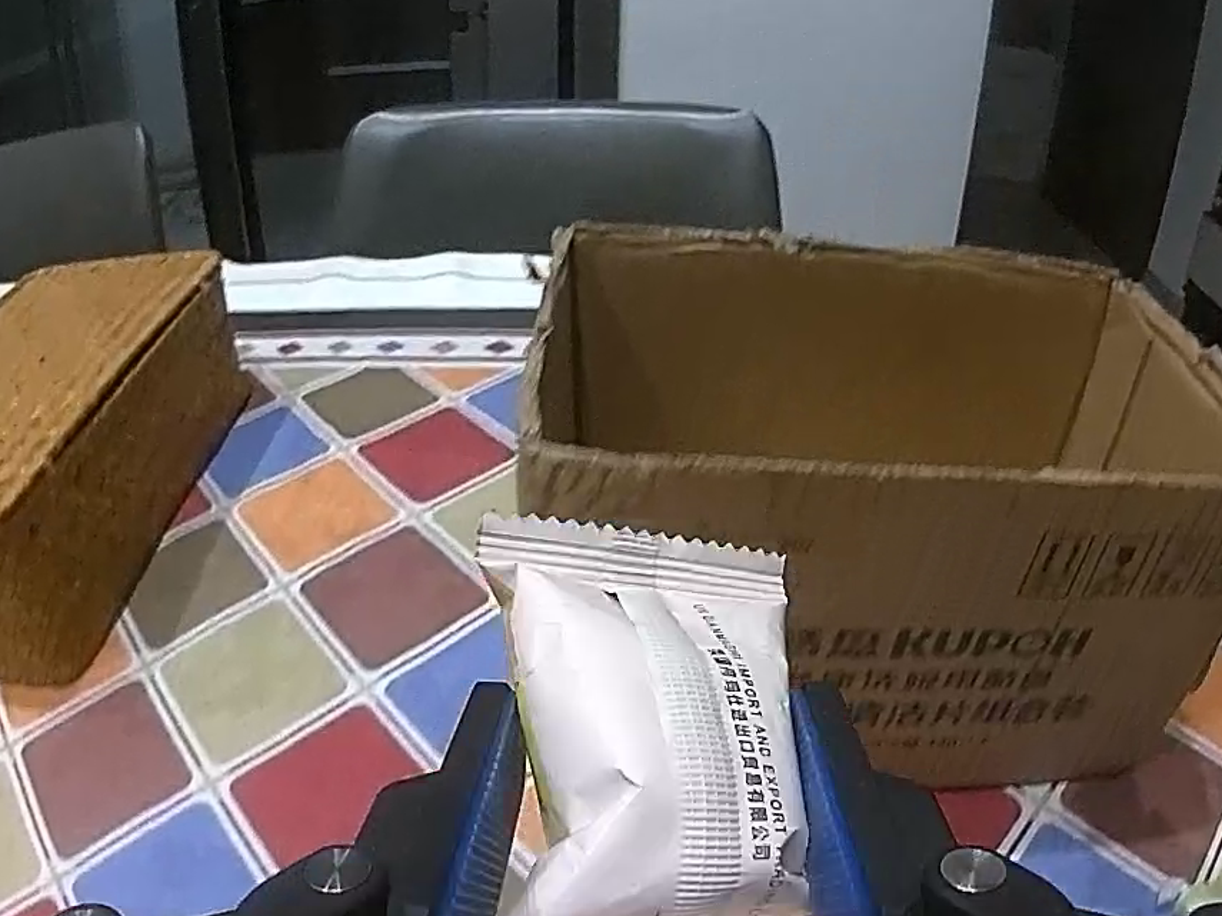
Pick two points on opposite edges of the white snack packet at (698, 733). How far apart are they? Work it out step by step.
Real span ≈ 3.2 cm
Edges: (528, 741), (791, 730)
Span in the image = √((791 − 528)² + (741 − 730)²) = 263 px
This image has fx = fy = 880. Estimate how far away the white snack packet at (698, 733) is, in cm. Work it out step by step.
Distance = focal length × real span / span in the image = 880 × 3.2 / 263 = 10.7 cm
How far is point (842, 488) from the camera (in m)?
0.208
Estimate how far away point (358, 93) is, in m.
3.041
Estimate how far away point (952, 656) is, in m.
0.247
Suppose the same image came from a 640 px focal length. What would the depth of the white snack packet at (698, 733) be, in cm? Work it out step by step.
Distance = focal length × real span / span in the image = 640 × 3.2 / 263 = 7.8 cm
